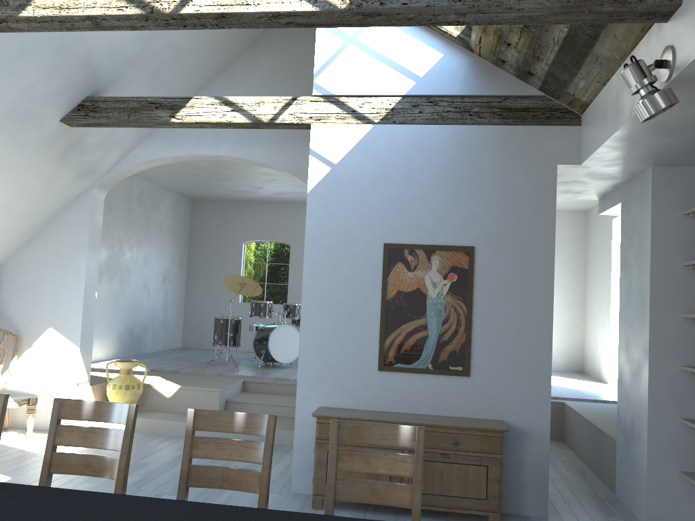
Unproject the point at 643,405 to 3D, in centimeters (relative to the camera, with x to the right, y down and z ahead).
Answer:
(231, 113, 470)

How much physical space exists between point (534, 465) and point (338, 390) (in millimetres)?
1644

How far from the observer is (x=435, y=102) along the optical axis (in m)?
5.02

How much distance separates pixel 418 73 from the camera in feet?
16.6

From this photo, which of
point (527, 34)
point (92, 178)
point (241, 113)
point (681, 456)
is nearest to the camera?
point (527, 34)

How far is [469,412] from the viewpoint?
4.79 m

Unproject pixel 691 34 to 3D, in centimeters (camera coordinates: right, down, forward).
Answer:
(158, -104, 277)

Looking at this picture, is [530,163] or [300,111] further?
[300,111]

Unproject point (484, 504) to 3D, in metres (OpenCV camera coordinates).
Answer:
(1.01, 1.78, 4.40)

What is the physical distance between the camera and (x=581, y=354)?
10.8 meters

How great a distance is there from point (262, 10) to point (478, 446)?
3.29 meters

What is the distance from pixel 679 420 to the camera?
4.57 meters

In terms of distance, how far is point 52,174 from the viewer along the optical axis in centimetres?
609

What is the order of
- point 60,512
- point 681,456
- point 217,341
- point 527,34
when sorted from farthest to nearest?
1. point 217,341
2. point 681,456
3. point 527,34
4. point 60,512

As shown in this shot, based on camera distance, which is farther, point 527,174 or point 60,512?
point 527,174

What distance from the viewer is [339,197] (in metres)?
5.07

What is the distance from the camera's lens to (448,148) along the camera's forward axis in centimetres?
497

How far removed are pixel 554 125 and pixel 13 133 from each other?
459 centimetres

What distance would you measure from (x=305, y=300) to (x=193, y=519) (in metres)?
2.85

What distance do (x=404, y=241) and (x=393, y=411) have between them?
139cm

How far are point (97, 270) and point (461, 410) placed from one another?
14.7 feet

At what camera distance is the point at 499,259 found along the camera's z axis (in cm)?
484

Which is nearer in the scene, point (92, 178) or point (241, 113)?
point (241, 113)
